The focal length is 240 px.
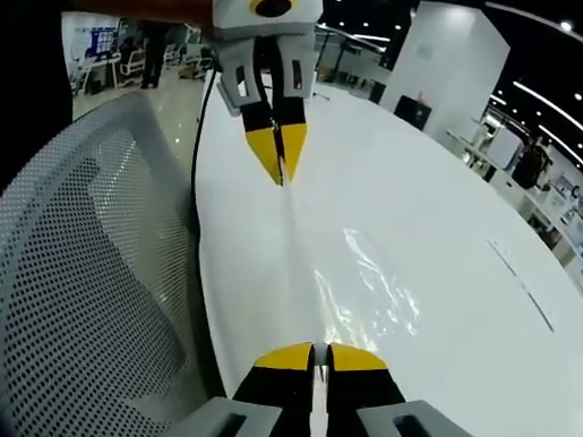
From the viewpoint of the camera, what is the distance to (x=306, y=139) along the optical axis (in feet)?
1.873

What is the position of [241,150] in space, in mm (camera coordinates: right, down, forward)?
(-99, -133, 449)

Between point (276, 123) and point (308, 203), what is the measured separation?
0.630 feet

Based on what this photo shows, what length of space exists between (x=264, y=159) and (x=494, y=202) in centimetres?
97.0

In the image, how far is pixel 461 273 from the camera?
1.049 feet

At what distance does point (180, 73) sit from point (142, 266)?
4.906 metres

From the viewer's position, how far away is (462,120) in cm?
195.7

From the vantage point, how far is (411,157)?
2.397 ft

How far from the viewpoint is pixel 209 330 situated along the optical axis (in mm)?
185

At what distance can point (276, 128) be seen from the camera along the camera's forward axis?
0.599ft

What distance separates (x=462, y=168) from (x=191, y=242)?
1174mm

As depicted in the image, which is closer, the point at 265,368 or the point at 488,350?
the point at 265,368

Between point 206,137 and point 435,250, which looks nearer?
point 435,250

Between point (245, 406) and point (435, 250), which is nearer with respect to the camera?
point (245, 406)

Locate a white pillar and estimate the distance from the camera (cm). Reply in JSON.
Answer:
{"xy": [448, 56], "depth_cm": 162.7}

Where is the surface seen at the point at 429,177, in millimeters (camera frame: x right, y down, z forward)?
(416, -130, 637)

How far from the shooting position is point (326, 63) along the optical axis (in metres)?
4.528

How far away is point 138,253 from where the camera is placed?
211mm
